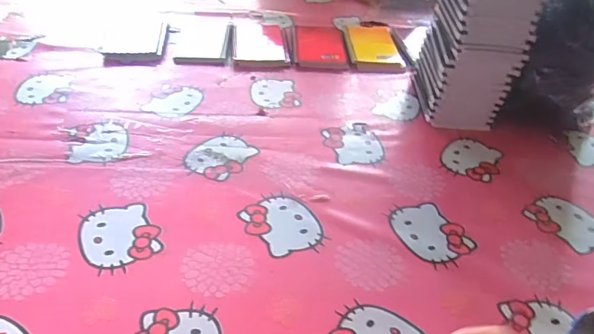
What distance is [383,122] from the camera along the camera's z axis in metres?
0.628

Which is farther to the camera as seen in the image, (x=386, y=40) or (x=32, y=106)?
(x=386, y=40)

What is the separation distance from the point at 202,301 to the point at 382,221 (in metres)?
0.205

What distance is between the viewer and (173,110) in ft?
2.012

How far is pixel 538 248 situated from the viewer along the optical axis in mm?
473

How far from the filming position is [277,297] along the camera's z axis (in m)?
0.406

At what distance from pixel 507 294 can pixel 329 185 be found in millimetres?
214

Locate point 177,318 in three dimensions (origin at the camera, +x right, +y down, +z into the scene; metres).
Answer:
(-0.102, 0.130, 0.385)

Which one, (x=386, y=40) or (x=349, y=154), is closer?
(x=349, y=154)

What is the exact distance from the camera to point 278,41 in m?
0.764

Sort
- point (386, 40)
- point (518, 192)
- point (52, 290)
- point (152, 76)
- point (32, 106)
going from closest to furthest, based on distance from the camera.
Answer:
1. point (52, 290)
2. point (518, 192)
3. point (32, 106)
4. point (152, 76)
5. point (386, 40)

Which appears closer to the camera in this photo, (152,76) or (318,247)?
(318,247)

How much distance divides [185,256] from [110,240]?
0.078m

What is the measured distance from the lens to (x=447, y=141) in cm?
60.6

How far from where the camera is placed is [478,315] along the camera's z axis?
0.403 metres

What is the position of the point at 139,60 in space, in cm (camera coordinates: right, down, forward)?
(-25.1, -17.1, 71.5)

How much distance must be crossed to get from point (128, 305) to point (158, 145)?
0.738 ft

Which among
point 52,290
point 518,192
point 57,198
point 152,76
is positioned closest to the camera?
point 52,290

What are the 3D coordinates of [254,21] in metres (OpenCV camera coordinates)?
(-0.079, -0.270, 0.833)

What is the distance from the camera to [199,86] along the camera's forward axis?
2.180ft

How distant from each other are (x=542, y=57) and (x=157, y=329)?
0.560m

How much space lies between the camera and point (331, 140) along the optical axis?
1.930ft

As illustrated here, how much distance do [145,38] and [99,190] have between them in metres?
0.361
